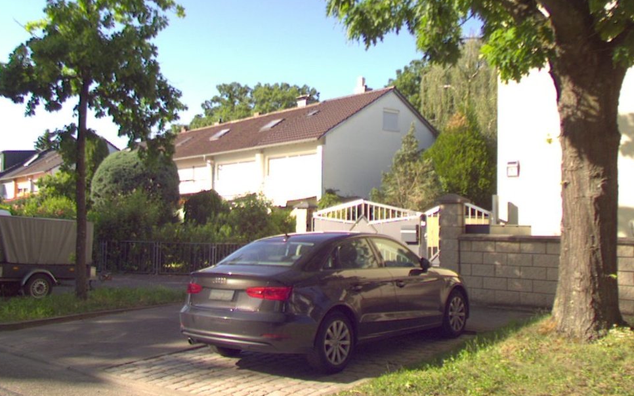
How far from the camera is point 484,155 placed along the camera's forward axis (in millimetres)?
30583

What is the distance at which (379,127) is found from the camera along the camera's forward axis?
33.6 meters

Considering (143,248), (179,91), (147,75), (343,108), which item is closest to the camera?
(147,75)

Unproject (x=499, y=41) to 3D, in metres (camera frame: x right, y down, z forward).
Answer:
(1.94, -1.63, 7.26)

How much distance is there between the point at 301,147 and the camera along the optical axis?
3240cm

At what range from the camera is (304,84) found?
7581 centimetres

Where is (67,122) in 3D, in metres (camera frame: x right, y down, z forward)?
(-4.30, -1.27, 10.93)

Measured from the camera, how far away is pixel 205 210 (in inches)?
1155

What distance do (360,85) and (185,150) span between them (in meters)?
12.5

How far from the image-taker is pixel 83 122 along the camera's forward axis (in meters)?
11.1

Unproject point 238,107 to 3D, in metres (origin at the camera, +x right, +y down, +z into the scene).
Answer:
(-7.90, -8.77, 64.62)

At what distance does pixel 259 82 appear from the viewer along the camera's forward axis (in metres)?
73.2

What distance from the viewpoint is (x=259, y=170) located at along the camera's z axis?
34.7 m

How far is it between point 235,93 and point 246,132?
3496cm

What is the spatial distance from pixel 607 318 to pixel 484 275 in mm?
4222

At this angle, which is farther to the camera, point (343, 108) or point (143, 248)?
point (343, 108)

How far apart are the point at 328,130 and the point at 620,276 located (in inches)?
967

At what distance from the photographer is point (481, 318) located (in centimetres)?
977

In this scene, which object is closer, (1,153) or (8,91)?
(8,91)

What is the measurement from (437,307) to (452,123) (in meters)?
27.7

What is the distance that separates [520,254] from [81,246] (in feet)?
27.3

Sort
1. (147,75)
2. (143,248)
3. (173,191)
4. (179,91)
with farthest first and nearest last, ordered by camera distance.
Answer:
(173,191)
(143,248)
(179,91)
(147,75)

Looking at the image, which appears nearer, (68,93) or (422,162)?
(68,93)
